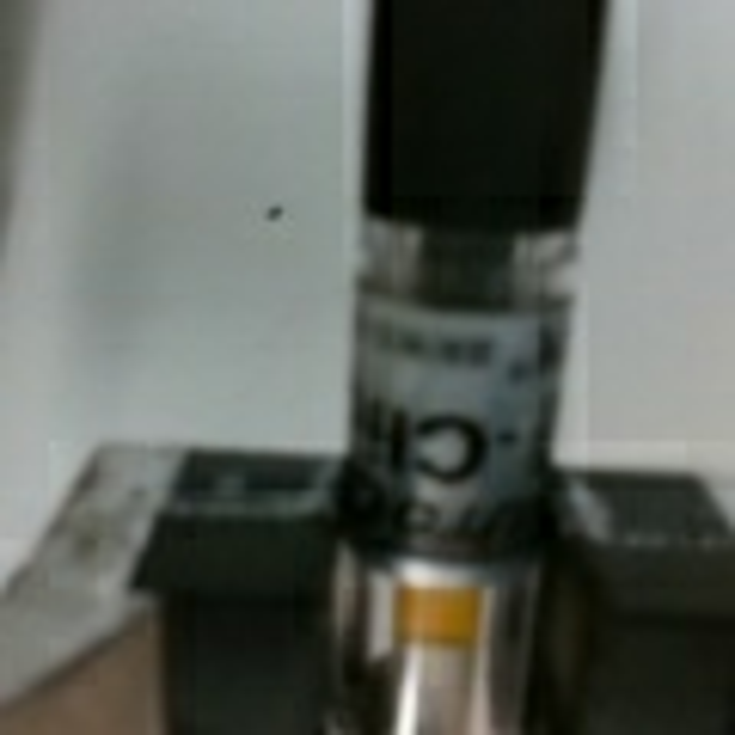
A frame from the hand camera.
3D dist point 186,303 to point 327,260 (cm) = 3.3
camera range to point 584,346 (cm) = 20.8
lens-to-point 211,150 distance (cm) = 19.2
camera-to-point 186,303 distance (cm) = 20.6
point 346,205 depth (from camera) (cm) = 19.6
point-to-point distance point 346,205–point 584,346 (cm) = 6.2
camera depth of point 327,260 (cm) = 20.1
